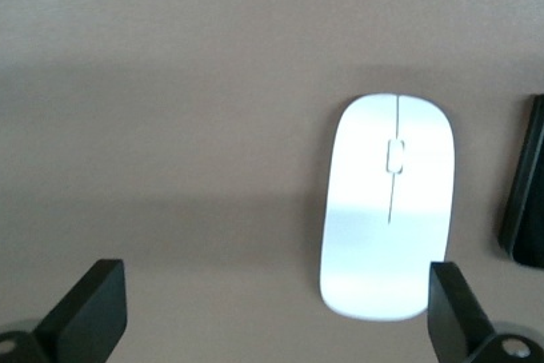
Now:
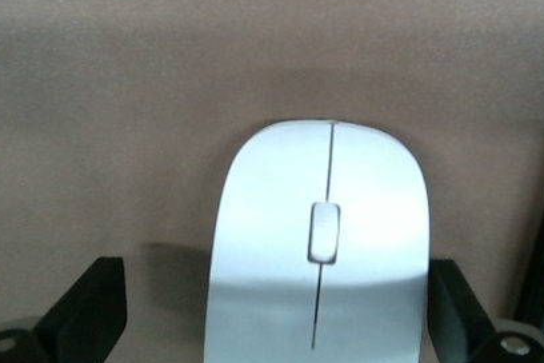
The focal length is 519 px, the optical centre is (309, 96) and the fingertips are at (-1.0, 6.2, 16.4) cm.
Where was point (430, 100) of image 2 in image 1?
[452, 83]
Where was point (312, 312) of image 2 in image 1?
[388, 203]
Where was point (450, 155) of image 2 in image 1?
[463, 116]
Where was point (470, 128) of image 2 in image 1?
[475, 100]
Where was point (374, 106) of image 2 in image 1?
[419, 86]
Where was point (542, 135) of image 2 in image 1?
[518, 104]
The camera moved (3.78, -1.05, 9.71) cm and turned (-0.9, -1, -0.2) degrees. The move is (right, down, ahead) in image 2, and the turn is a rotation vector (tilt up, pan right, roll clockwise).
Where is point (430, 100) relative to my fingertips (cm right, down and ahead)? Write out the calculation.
Same point in image 1: (452, 83)
Lens distortion: small
Without the rotation = (452, 83) rotated by (0.9, 1, 0.2) degrees = (462, 75)
Parallax in x = 462 - 430 = 32 px
Pixels from centre = 462 - 309 = 153 px
Depth = (focal length * move right - pixels from centre * move ahead) / parallax = (519 * 3.78 - 153 * 9.71) / 32 = (1961.82 - 1485.63) / 32 = 476.19 / 32 = 14.9 cm
Right of the camera = (x - centre x) * depth / focal length = (430 - 309) * 14.9 / 519 = 3.5 cm
Down from the camera = (y - centre y) * depth / focal length = (100 - 96) * 14.9 / 519 = 0.1 cm
Offset = (right, down, depth) - fingertips = (3.5, 0.1, 14.9) - (-1.0, 6.2, 16.4) = (4.5, -6.1, -1.5) cm
Would the fingertips close on that exact spot? no
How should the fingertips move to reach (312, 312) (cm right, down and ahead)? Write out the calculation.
Same point in image 1: (388, 203)
Lens distortion: small
Without the rotation = (388, 203) rotated by (0.9, 1, 0.2) degrees = (397, 195)
Parallax in y = 195 - 312 = -117 px
Pixels from centre = 195 - 96 = 99 px
Depth = (focal length * move down - pixels from centre * move ahead) / parallax = (519 * (-1.05) - 99 * 9.71) / (-117) = (-544.95 - 961.29) / (-117) = -1506.24 / (-117) = 12.9 cm
Right of the camera = (x - centre x) * depth / focal length = (312 - 309) * 12.9 / 519 = 0.1 cm
Down from the camera = (y - centre y) * depth / focal length = (312 - 96) * 12.9 / 519 = 5.4 cm
Offset = (right, down, depth) - fingertips = (0.1, 5.4, 12.9) - (-1.0, 6.2, 16.4) = (1.1, -0.8, -3.5) cm
Would the fingertips close on that exact spot? maybe
